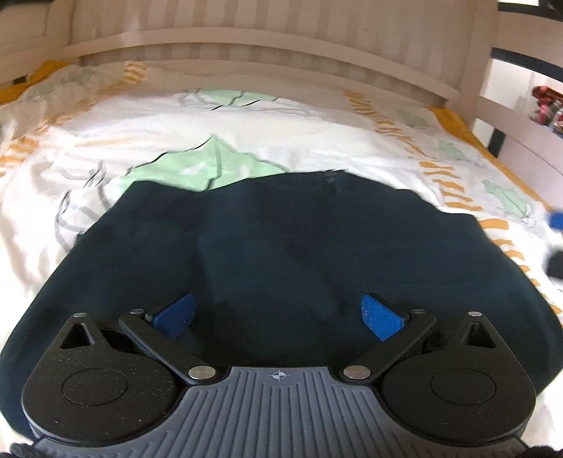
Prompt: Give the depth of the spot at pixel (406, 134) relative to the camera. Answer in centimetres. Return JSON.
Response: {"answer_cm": 61.9}

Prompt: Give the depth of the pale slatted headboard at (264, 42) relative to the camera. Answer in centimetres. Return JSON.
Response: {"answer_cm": 76.9}

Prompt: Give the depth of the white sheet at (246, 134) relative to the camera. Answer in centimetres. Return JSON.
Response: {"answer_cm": 40.1}

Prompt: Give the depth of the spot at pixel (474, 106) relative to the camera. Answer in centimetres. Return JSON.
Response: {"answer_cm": 79.6}

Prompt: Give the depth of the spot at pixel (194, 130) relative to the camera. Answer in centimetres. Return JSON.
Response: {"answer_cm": 37.8}

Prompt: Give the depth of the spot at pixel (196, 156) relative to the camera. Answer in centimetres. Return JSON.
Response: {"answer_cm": 34.1}

